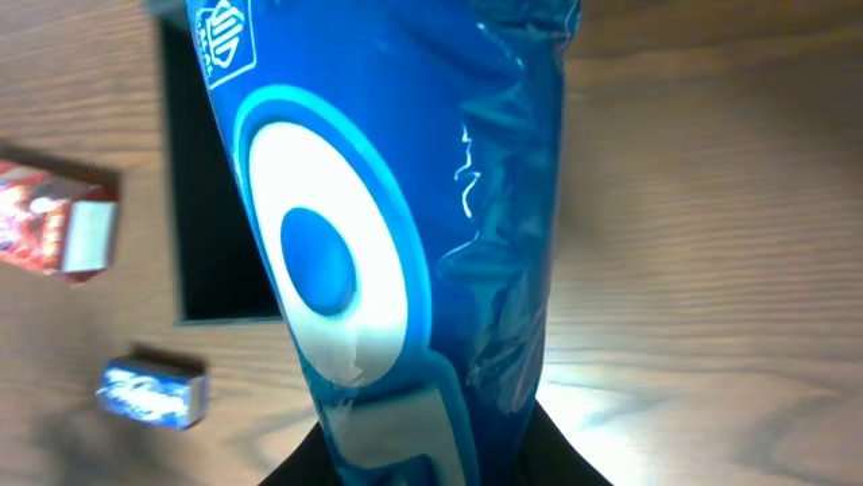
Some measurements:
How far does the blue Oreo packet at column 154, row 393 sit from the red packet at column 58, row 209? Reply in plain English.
The distance of the red packet at column 58, row 209 from the blue Oreo packet at column 154, row 393 is about 0.150 meters.
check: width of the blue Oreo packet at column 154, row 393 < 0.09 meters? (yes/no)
Yes
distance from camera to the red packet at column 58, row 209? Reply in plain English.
The picture puts the red packet at column 58, row 209 at a depth of 0.313 meters.
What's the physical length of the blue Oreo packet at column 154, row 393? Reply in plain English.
The span of the blue Oreo packet at column 154, row 393 along its longest direction is 0.081 meters.
